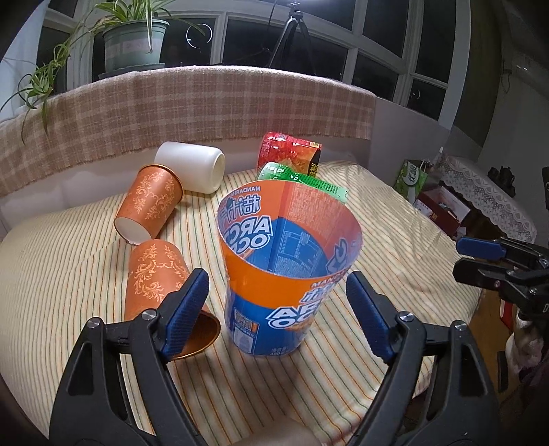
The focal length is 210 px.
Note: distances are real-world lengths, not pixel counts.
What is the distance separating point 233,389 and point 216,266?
0.126 meters

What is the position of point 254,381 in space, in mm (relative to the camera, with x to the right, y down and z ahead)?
(-16, 127, 127)

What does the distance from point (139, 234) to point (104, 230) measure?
0.091 m

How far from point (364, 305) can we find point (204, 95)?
0.342 meters

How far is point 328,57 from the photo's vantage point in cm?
104.7

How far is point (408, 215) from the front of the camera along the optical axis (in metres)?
0.341

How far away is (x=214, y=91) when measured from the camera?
28.6cm

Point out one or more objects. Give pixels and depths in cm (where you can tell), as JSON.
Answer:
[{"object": "white cup", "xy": [192, 166], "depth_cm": 27.1}, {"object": "green can", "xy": [302, 180]}, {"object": "striped cloth", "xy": [394, 247], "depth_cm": 26.0}, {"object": "red can", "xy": [292, 152], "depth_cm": 31.4}, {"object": "orange-and-blue cup", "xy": [274, 288], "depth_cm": 8.2}, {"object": "orange patterned cup", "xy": [154, 274], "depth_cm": 12.3}]

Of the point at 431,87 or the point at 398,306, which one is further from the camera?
the point at 431,87

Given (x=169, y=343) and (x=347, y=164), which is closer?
(x=169, y=343)

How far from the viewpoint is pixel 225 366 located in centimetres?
13.4

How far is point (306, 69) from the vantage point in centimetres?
105.6

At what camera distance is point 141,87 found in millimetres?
224

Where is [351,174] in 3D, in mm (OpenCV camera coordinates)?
(161, -92, 424)

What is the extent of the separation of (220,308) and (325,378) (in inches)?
4.40

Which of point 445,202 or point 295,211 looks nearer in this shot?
point 295,211

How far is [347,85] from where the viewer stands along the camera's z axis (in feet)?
1.309

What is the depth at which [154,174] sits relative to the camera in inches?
8.67
